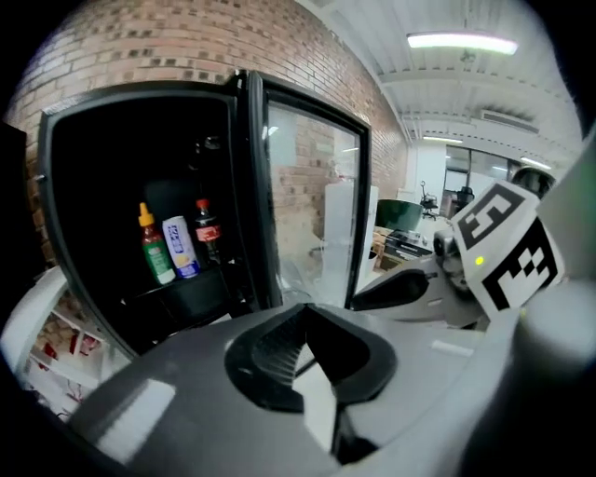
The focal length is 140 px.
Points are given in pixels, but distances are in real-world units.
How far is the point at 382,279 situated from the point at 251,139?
0.870 ft

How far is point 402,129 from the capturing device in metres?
2.590

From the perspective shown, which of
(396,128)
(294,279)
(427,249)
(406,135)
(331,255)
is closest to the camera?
(294,279)

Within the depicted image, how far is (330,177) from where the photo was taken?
1.138 ft

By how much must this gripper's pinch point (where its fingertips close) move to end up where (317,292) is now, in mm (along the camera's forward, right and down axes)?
(344, 47, 128)

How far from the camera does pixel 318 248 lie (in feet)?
1.295

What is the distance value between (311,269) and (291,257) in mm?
96

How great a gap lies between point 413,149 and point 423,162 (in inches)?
20.11

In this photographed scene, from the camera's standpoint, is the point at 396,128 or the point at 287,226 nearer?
the point at 287,226

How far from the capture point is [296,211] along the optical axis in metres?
0.308

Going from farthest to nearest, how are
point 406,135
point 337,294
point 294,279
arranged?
point 406,135, point 337,294, point 294,279

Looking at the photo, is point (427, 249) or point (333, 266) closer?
point (333, 266)

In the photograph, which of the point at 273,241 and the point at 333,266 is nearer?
the point at 273,241

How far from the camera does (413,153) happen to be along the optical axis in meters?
3.156

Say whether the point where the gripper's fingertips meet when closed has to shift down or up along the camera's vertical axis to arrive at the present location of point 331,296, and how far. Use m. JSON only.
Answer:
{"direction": "down", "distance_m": 0.183}

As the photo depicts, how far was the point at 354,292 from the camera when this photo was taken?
0.566 meters

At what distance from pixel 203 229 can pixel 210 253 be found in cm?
6.3

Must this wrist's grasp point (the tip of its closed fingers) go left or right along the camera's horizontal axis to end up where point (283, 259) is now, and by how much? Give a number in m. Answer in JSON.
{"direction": "left", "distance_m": 0.046}

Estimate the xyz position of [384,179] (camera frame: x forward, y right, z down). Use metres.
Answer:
(2.034, 1.377, -0.974)

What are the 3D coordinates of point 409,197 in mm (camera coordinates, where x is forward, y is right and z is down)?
(2985, 2747, -1020)

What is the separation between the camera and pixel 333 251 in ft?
1.474

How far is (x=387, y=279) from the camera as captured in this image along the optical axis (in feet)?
0.505

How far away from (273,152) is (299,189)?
96mm

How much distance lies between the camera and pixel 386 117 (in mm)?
1656

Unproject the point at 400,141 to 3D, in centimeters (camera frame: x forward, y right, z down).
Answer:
(254.7, 238.9, -232.0)

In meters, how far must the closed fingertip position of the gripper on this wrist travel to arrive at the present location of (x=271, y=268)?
0.160

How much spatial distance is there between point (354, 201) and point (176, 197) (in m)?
0.587
